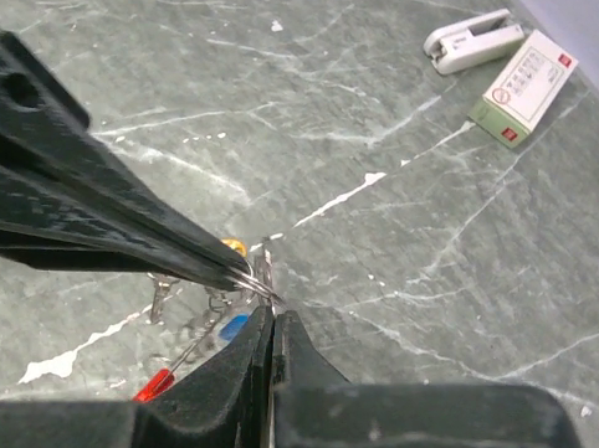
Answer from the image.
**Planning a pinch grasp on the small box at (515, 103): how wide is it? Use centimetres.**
5.3 centimetres

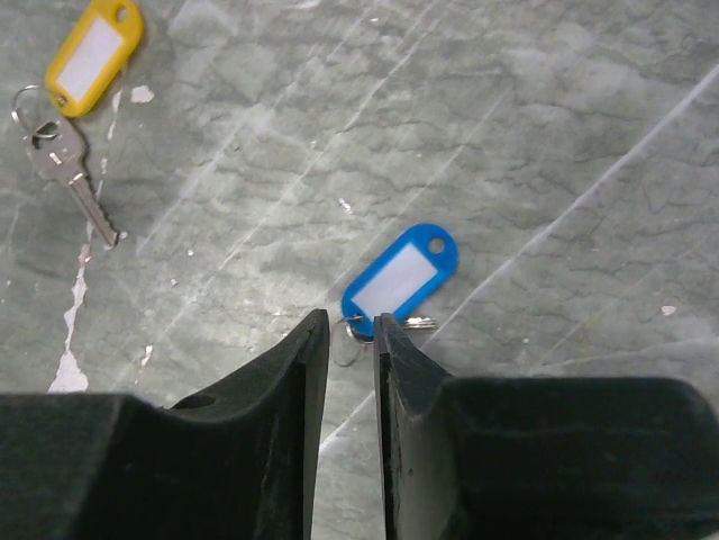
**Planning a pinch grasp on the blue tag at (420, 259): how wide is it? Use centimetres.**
2.2 centimetres

